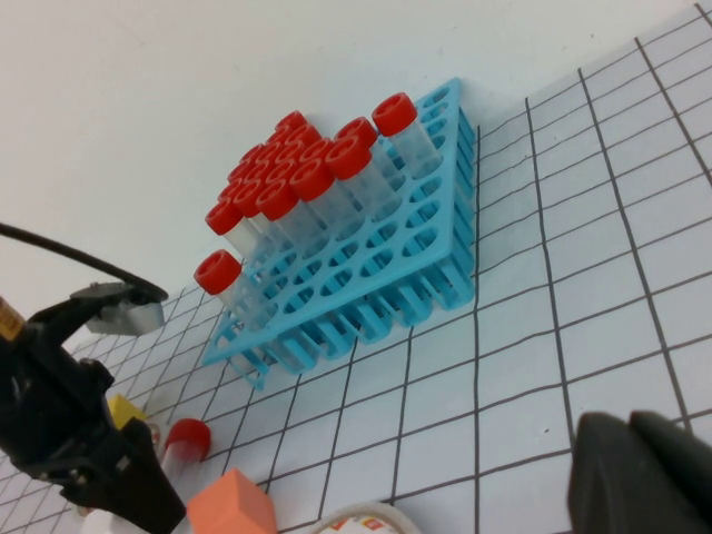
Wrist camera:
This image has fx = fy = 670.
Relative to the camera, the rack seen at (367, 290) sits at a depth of 0.394 m.
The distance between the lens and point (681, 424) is 0.267 m.
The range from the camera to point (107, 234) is 0.730 m.
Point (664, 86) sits 0.443 m from the camera.
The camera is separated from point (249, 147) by 0.636 m.
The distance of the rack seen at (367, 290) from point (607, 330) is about 0.134 m.
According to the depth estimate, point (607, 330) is 0.324 m from the camera.
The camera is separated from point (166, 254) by 0.736 m.
